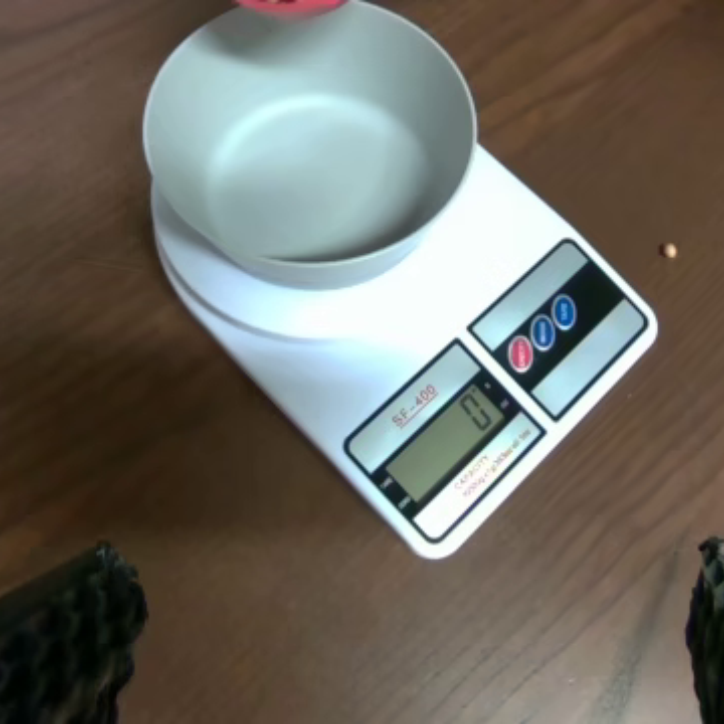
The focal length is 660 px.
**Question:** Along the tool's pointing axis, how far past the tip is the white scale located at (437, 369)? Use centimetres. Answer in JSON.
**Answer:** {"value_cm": 17.5}

